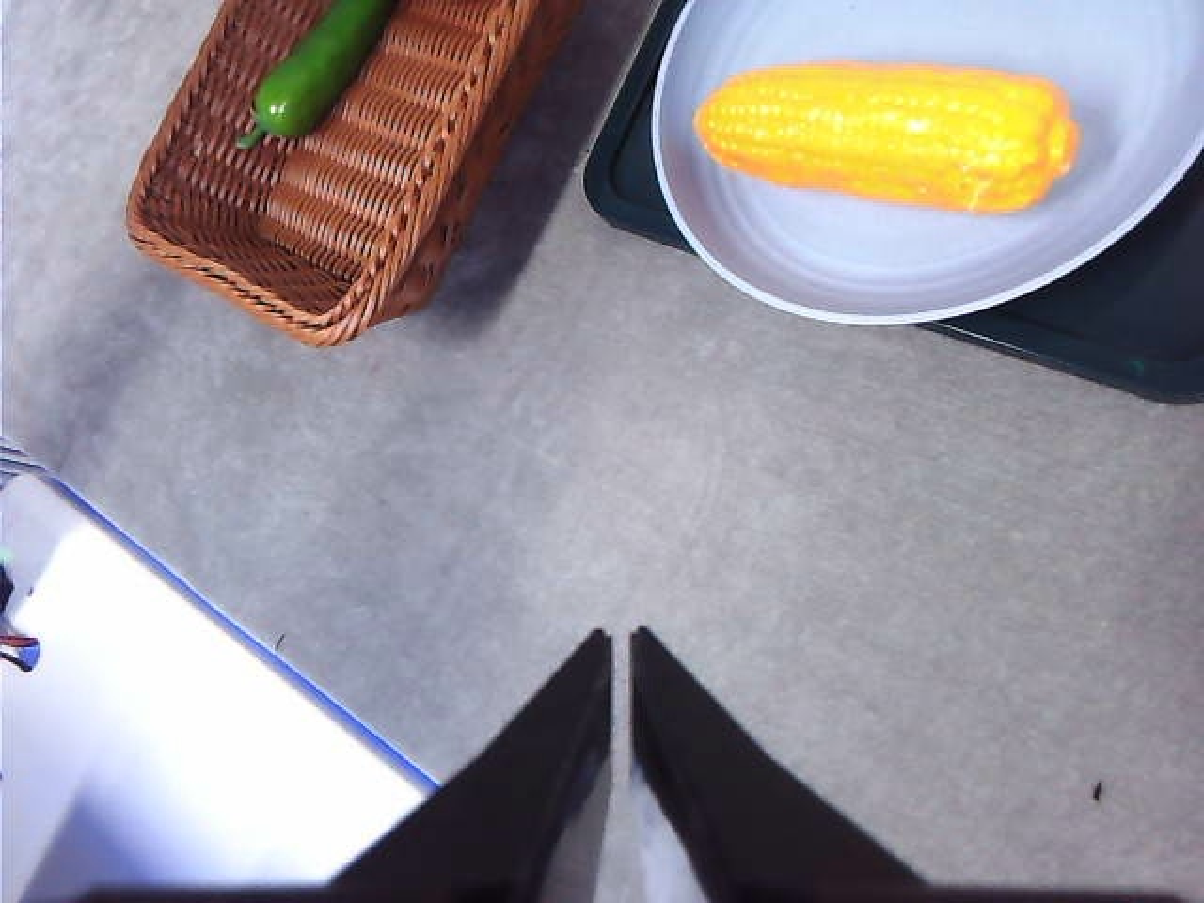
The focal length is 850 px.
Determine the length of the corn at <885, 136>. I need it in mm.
roughly 135 millimeters
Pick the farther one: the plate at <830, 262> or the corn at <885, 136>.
the plate
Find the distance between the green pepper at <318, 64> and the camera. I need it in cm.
roughly 44.3 centimeters
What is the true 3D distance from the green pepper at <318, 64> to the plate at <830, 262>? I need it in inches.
roughly 11.5 inches
